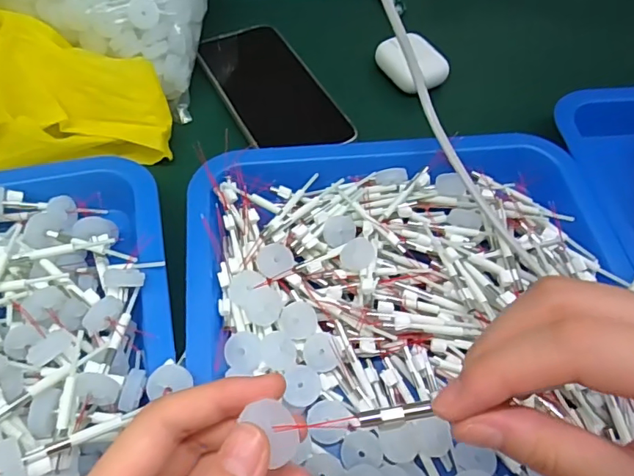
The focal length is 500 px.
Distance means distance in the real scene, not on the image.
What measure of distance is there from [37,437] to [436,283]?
0.22 meters

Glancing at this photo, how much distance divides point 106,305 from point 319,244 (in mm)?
126

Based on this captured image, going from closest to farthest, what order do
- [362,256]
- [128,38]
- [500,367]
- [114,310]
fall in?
[500,367]
[114,310]
[362,256]
[128,38]

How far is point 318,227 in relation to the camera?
31.3cm

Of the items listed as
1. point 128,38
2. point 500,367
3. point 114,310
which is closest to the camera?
point 500,367

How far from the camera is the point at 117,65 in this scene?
350 millimetres

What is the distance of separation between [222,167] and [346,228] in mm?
89

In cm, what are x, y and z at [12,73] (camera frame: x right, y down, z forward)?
(-20.4, -11.0, 33.8)

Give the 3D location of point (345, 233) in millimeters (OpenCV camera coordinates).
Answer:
(18, -3, 314)

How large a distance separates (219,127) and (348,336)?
215 mm

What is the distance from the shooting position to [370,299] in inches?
11.13

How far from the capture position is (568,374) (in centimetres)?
13.1

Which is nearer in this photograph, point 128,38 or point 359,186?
point 359,186

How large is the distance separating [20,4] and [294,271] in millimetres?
279

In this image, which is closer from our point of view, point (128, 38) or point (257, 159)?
point (257, 159)

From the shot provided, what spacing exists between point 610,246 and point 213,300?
239 millimetres

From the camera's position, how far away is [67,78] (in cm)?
34.5

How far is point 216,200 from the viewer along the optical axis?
31.7 centimetres

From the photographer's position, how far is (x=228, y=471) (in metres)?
0.14

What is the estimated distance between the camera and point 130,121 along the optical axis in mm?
354

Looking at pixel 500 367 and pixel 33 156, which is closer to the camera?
pixel 500 367

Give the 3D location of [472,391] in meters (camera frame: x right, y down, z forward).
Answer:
(0.044, 0.043, 0.143)

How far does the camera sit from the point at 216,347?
27.0 centimetres
